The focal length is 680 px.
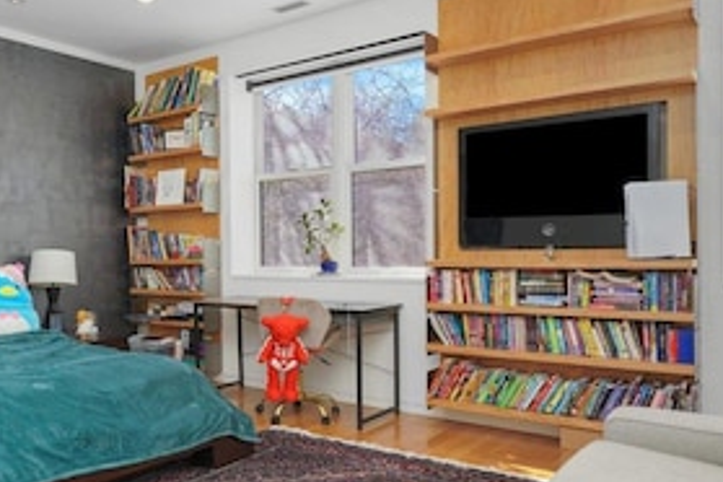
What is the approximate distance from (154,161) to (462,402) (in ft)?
10.1

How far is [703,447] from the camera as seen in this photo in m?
2.23

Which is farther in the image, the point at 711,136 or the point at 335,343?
the point at 335,343

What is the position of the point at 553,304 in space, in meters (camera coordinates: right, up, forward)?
(0.95, -0.34, 4.03)

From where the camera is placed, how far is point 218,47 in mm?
5265

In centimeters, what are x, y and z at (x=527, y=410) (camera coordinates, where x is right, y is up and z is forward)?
(82, -92, 403)

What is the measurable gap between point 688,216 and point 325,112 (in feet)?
7.58

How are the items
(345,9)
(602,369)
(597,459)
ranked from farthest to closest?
(345,9), (602,369), (597,459)

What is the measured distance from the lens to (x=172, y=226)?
18.0ft

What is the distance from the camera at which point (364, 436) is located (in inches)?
153

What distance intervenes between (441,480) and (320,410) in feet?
3.81

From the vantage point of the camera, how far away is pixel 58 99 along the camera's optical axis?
4.92 m

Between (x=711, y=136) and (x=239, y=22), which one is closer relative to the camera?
(x=711, y=136)

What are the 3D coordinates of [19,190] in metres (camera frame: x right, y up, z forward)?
(-2.51, 0.38, 4.60)

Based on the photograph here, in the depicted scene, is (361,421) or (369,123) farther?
(369,123)

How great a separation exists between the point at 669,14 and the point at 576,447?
2.14 meters

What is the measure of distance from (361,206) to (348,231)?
20 cm

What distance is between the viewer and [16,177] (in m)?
4.58

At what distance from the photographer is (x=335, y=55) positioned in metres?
4.75

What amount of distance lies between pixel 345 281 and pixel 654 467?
2821 millimetres

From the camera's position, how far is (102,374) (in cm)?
277

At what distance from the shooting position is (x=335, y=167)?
4.95 metres

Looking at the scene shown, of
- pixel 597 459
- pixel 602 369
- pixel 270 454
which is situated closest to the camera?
pixel 597 459
